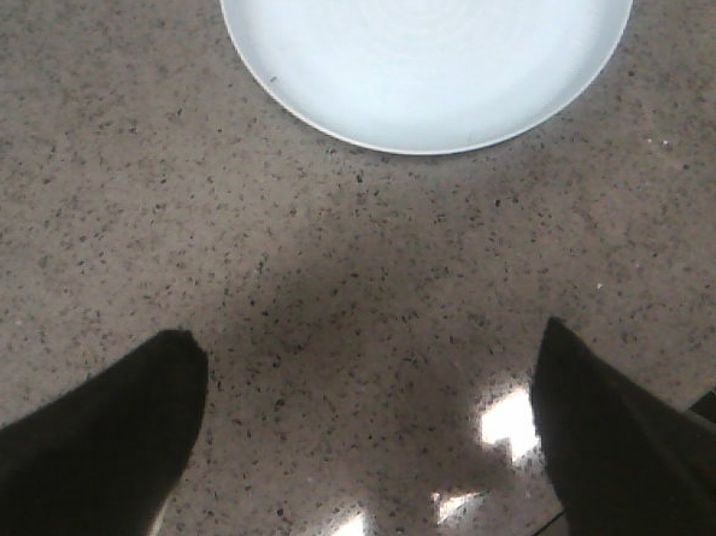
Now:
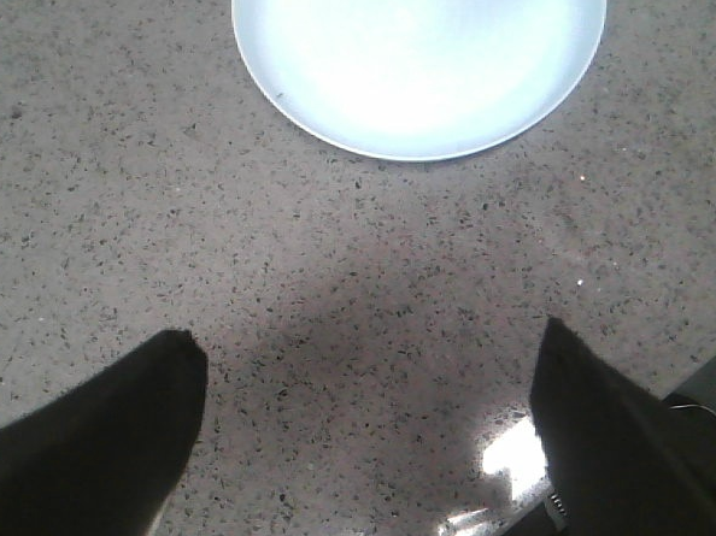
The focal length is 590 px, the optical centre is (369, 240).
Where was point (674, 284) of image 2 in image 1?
[700, 288]
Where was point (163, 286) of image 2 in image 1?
[149, 287]
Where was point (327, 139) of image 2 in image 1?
[324, 129]
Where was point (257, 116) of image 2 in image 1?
[248, 101]
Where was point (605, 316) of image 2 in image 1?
[626, 322]
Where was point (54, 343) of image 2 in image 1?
[34, 348]
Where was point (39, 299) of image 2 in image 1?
[15, 300]
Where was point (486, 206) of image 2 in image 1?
[498, 202]
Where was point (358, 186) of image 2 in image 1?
[360, 179]
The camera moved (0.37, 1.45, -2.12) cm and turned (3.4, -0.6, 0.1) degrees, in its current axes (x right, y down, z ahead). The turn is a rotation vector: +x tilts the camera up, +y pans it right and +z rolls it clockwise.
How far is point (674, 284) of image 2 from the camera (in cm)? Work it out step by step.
Same point in image 1: (700, 288)
Lens distortion: small
With the camera's turn undone = (700, 288) rotated by (-3.4, 0.6, -0.1) degrees = (711, 323)
Disparity in y = 323 - 284 = 39 px
Pixels from centre = 323 - 240 = 83 px
Depth = (focal length · move down - pixels from centre · move ahead) / disparity = (590 · 1.45 - 83 · (-2.12)) / 39 = (855.5 - (-175.96)) / 39 = 1031.46 / 39 = 26.4 cm
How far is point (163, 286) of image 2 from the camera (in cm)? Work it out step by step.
Same point in image 1: (149, 287)
Lens distortion: small
With the camera's turn undone = (149, 287) rotated by (-3.4, 0.6, -0.1) degrees = (155, 323)
Disparity in y = 323 - 286 = 37 px
Pixels from centre = 323 - 240 = 83 px
Depth = (focal length · move down - pixels from centre · move ahead) / disparity = (590 · 1.45 - 83 · (-2.12)) / 37 = (855.5 - (-175.96)) / 37 = 1031.46 / 37 = 27.9 cm
